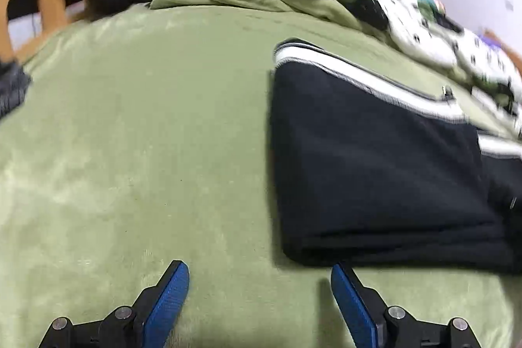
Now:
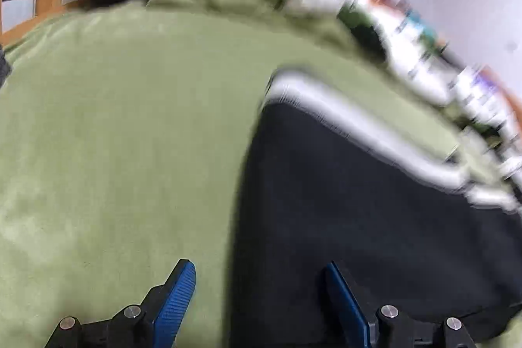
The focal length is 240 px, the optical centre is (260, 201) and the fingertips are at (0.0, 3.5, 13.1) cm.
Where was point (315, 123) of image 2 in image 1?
[319, 71]
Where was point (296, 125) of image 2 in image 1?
[304, 77]
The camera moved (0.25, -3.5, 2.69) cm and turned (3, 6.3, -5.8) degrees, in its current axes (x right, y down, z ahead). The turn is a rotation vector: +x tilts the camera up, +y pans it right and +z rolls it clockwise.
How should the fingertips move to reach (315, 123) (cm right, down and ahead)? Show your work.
Match in image 1: (319, 71)
Lens distortion: too large to triangulate
Estimated depth: about 20.8 cm
Right of the camera: about 5.0 cm
Down from the camera: about -7.2 cm
Offset = (right, down, depth) - fingertips = (5.0, -7.2, 20.8) - (0.0, 3.5, 13.1) = (5.0, -10.7, 7.7) cm
Between the fingers? no
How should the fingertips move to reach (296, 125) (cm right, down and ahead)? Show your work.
Match in image 1: (304, 77)
Lens distortion: too large to triangulate
Estimated depth: about 19.8 cm
Right of the camera: about 3.1 cm
Down from the camera: about -6.5 cm
Offset = (right, down, depth) - fingertips = (3.1, -6.5, 19.8) - (0.0, 3.5, 13.1) = (3.1, -10.0, 6.7) cm
Between the fingers? no
